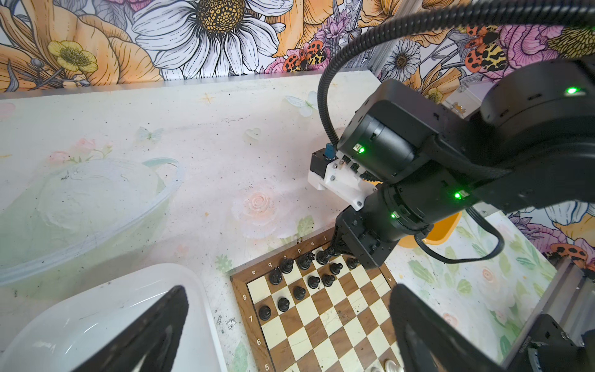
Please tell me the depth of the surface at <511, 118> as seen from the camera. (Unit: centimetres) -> 13.0 cm
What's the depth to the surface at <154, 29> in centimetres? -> 41.8 cm
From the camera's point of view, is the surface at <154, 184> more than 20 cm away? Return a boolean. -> true
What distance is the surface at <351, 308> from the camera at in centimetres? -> 30.6 cm
